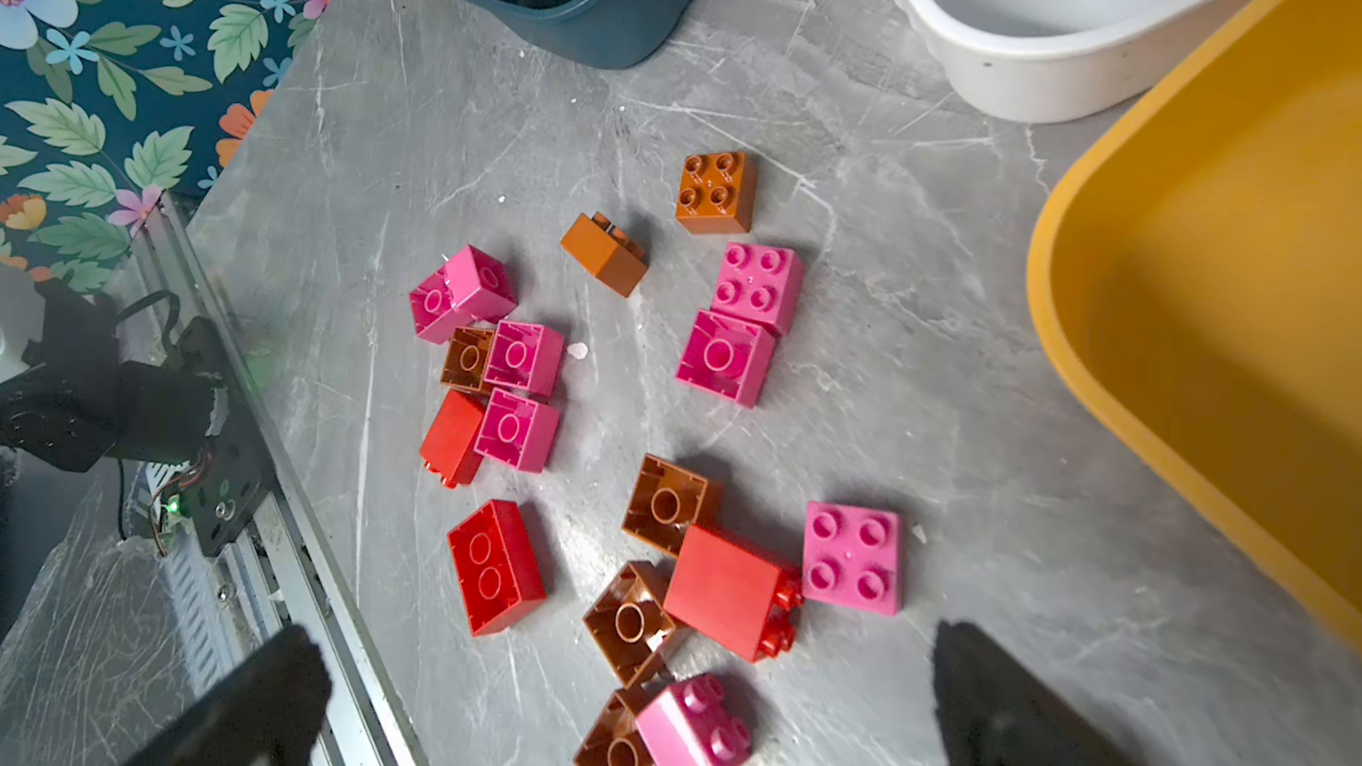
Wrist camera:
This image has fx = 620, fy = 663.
[request] What's the grasp width for the red lego near column 493, row 552? Tell me briefly.
[reply] Probably around 0.040 meters.
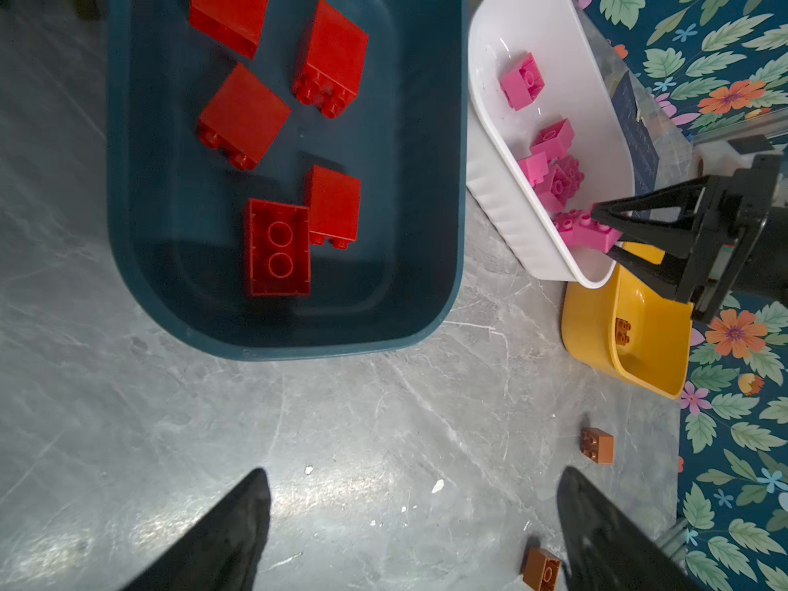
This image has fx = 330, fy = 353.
[request] What's the grasp width for the pink brick near column 523, row 82? Tell me briefly.
[reply] Probably around 0.040 meters.
